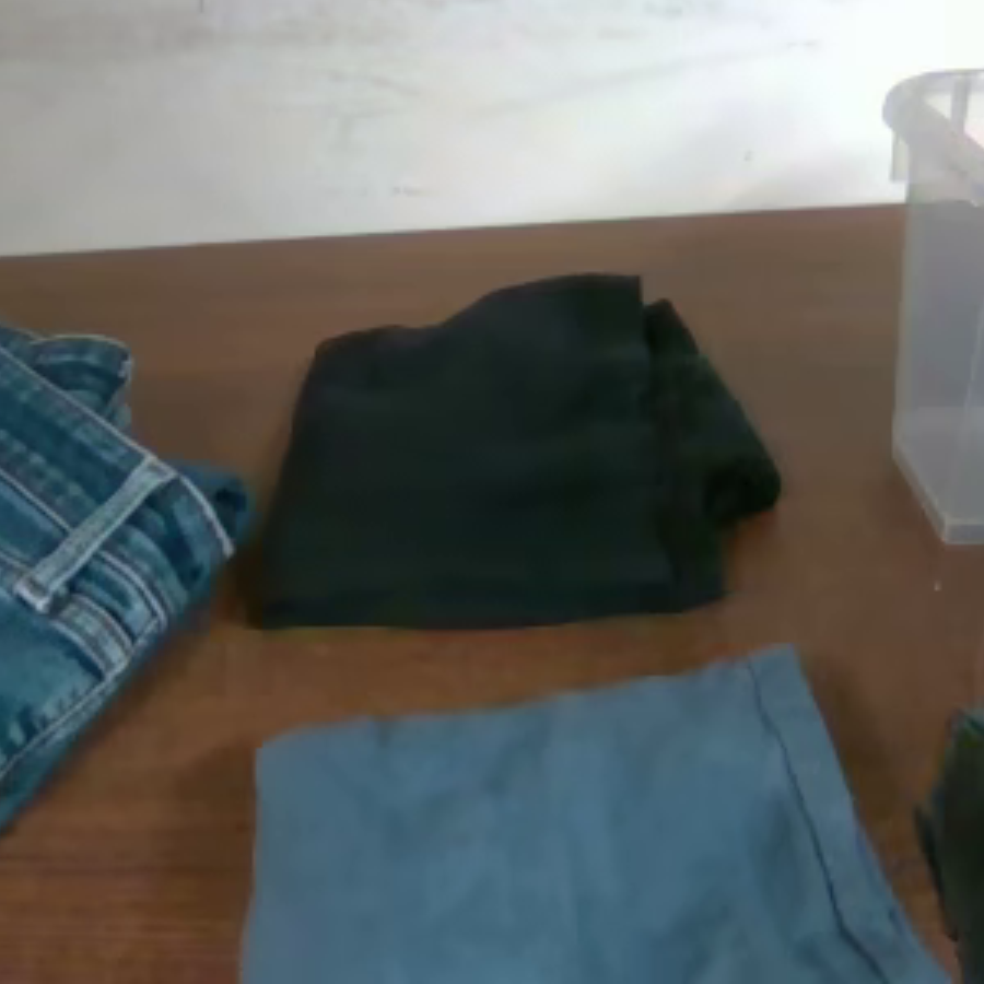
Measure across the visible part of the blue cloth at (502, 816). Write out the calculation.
Real size ~ 13.3 cm
Endpoints: (260, 816), (854, 816)
Size in pixels = 854 - 260 = 594 px
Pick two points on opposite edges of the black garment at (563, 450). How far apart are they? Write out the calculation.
Real size ~ 17.9 cm
Endpoints: (290, 450), (762, 450)
Size in pixels = 762 - 290 = 472 px
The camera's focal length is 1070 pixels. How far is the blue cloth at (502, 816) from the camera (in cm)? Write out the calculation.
Depth = focal length * real size / size in pixels = 1070 * 13.3 / 594 = 24.0 cm
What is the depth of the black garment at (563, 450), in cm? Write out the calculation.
Depth = focal length * real size / size in pixels = 1070 * 17.9 / 472 = 40.6 cm
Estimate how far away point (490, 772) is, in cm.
25.8
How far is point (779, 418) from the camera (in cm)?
43.6
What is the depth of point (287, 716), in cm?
32.0
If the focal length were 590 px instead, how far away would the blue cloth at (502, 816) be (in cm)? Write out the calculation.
Depth = focal length * real size / size in pixels = 590 * 13.3 / 594 = 13.2 cm
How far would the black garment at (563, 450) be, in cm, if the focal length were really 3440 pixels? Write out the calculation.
Depth = focal length * real size / size in pixels = 3440 * 17.9 / 472 = 130.5 cm
